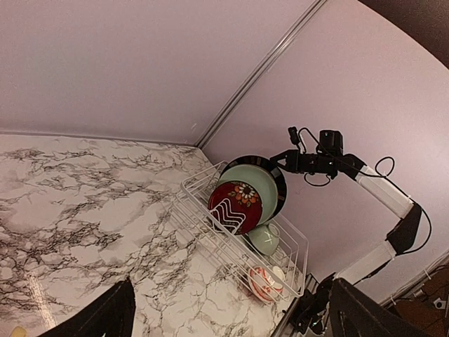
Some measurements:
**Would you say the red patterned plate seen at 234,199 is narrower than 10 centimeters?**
nope

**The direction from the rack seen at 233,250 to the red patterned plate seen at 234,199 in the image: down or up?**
up

